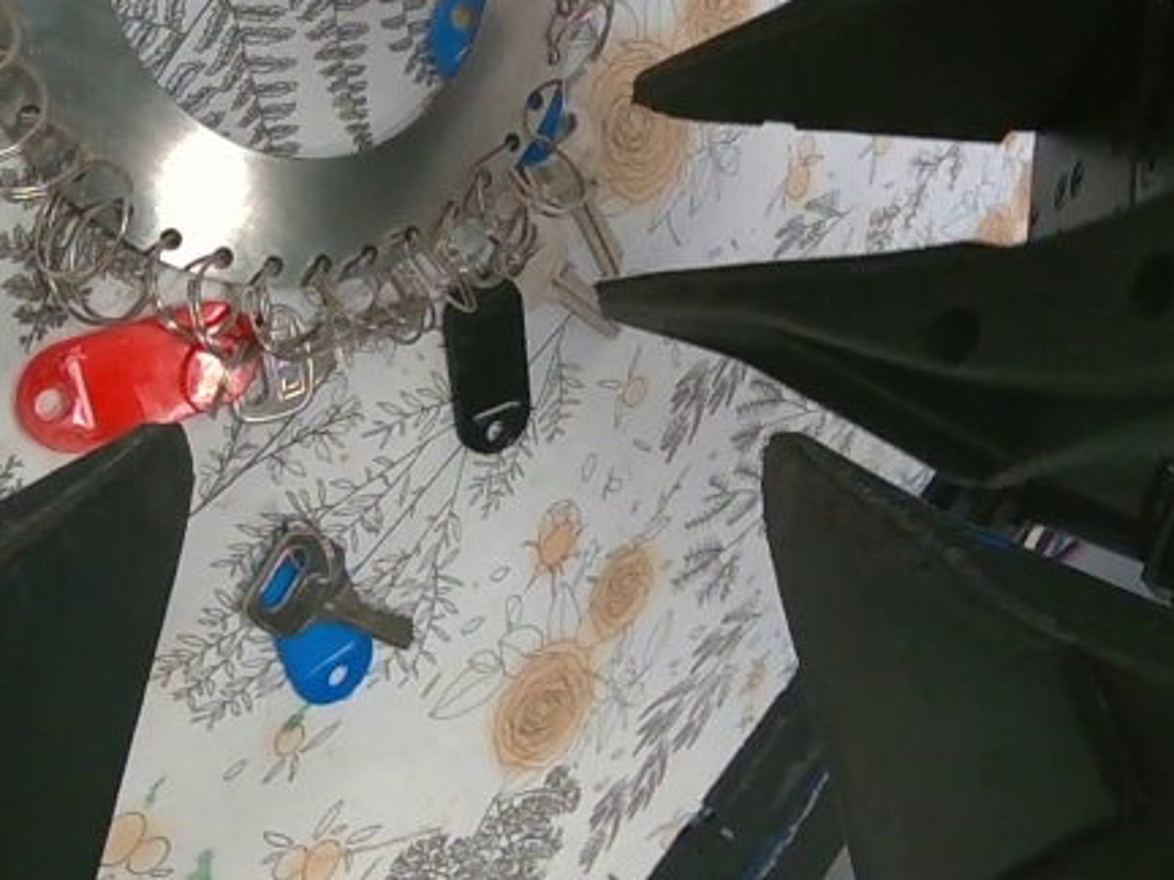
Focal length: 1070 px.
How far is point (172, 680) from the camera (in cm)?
23.3
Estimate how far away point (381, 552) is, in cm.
26.3
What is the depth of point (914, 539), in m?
0.100
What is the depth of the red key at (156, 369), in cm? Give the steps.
Real span ≈ 4.8 cm
Endpoints: (21, 413), (253, 338)
Apparent span = sqrt((253 - 21)^2 + (413 - 338)^2) = 244 px
Distance = focal length * real span / apparent span = 1070 * 4.8 / 244 = 21.0 cm
